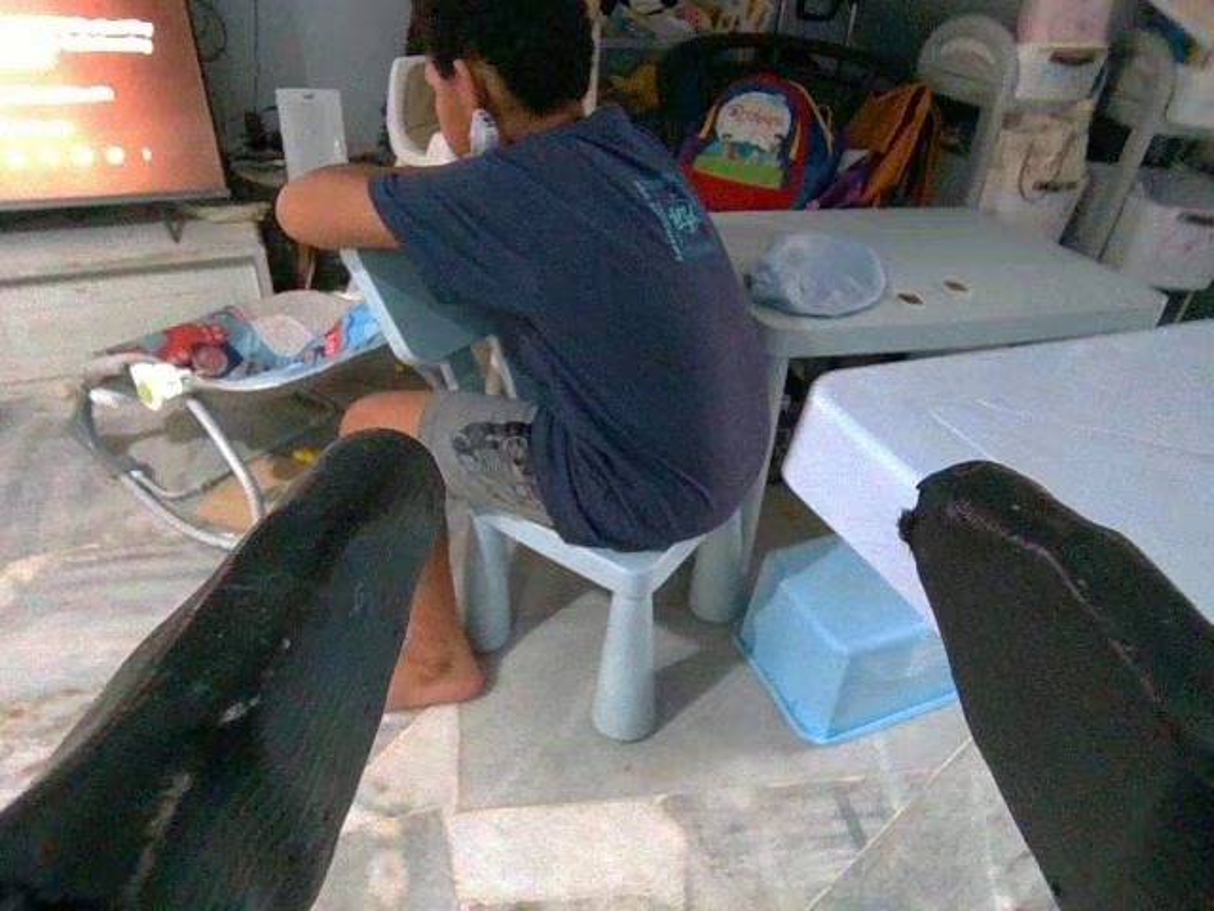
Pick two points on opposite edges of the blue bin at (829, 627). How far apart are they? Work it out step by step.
True span ≈ 27.1 cm
Opposite edges: (777, 551), (893, 722)
Span in the image = √((893 - 777)² + (722 - 551)²) = 207 px
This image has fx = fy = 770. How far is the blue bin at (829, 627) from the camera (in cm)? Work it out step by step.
Depth = focal length × true span / span in the image = 770 × 27.1 / 207 = 100.8 cm
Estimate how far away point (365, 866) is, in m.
0.858
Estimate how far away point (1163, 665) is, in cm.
6.3
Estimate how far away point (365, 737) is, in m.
0.080
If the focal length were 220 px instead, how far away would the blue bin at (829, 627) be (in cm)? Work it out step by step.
Depth = focal length × true span / span in the image = 220 × 27.1 / 207 = 28.8 cm
